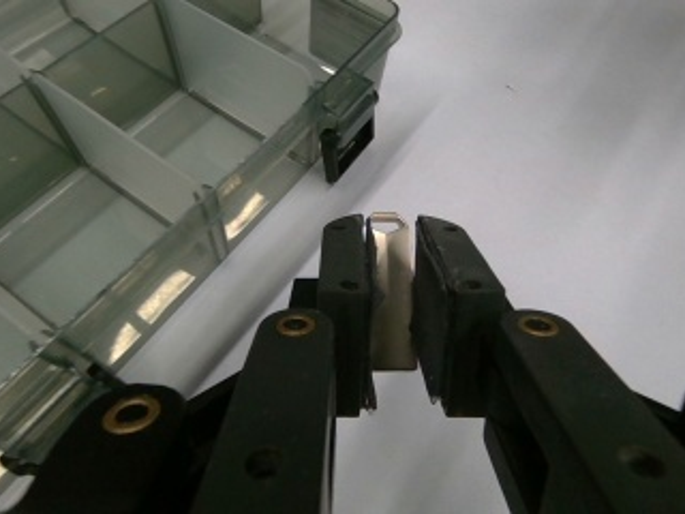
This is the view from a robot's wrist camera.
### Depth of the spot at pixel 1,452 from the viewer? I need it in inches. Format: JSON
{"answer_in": 4.0}

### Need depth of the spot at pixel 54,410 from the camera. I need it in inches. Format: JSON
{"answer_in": 4.1}

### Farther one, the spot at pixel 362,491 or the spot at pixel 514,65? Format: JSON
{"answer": "spot at pixel 514,65"}

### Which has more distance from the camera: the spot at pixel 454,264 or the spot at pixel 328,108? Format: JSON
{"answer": "spot at pixel 328,108"}

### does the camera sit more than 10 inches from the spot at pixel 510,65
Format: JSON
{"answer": false}

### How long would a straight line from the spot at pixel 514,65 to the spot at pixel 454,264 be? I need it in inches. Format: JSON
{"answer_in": 6.7}

